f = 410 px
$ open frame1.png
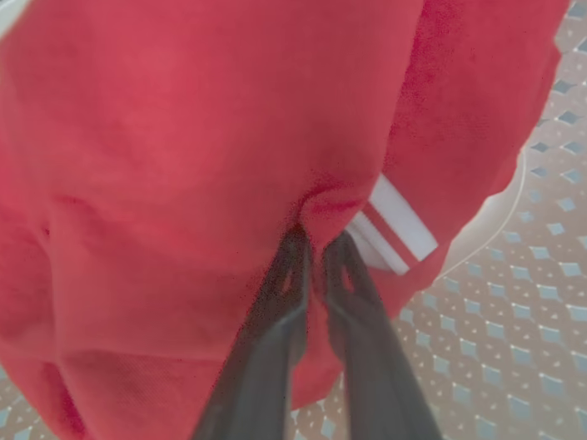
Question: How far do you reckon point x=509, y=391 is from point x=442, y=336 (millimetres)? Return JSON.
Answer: {"value_mm": 39}

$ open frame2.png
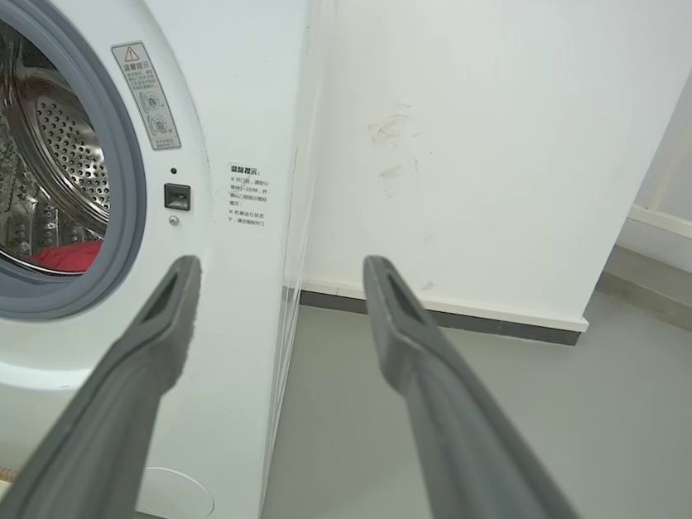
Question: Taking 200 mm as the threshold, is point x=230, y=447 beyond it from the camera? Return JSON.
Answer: {"value": true}

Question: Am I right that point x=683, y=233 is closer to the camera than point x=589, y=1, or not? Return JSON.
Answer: {"value": false}

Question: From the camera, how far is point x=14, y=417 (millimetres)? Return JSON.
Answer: {"value_mm": 445}

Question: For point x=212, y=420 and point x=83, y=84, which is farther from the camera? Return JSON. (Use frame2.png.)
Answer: {"value": "point x=212, y=420"}

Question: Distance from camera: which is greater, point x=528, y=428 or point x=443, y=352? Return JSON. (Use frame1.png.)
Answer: {"value": "point x=443, y=352"}

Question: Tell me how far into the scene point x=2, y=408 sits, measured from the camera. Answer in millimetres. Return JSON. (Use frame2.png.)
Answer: {"value_mm": 439}

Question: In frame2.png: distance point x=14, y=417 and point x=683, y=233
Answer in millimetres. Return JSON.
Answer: {"value_mm": 1785}

